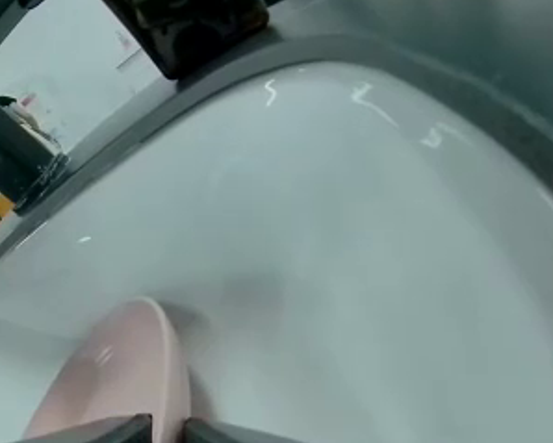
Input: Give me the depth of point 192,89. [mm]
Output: about 130 mm
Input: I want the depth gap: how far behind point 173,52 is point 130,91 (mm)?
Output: about 2171 mm
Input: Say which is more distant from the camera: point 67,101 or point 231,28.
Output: point 67,101
